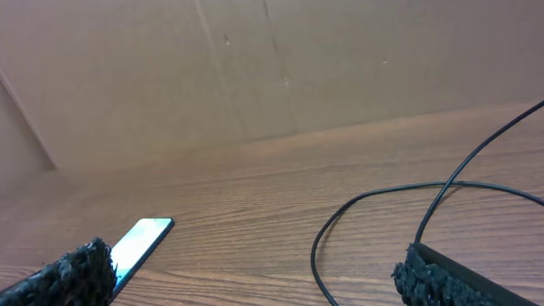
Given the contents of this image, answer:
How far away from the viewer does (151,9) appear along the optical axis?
2.017 feet

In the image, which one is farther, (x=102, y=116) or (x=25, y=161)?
(x=25, y=161)

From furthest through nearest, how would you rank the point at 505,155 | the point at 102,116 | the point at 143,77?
the point at 102,116, the point at 143,77, the point at 505,155

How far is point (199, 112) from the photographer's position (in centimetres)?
70.0

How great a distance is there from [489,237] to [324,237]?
0.163 meters

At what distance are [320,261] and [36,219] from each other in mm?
660

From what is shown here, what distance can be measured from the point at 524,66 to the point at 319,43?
33.5 cm

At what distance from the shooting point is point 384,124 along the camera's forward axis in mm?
570

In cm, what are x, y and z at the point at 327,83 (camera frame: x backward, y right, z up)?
(-58.7, 11.0, 13.8)

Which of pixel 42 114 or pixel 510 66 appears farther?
pixel 42 114

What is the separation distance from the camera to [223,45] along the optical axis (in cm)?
60.9

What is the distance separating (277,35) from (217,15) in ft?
0.426

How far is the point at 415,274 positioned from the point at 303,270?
9.76 inches

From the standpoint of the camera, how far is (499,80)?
506mm

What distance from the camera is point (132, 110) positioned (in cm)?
75.3

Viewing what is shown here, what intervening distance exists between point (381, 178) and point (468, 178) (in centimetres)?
10.4

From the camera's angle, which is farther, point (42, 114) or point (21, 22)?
point (42, 114)

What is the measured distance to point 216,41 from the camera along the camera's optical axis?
23.95 inches

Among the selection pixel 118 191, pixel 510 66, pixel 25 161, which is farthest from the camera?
pixel 25 161

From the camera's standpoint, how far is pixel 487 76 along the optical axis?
1.670 ft

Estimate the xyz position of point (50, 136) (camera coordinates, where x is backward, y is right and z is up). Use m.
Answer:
(-0.888, -0.688, 0.053)

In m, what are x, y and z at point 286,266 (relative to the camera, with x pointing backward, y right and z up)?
(-0.331, 0.016, -0.126)

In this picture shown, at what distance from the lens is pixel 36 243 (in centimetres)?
53.8
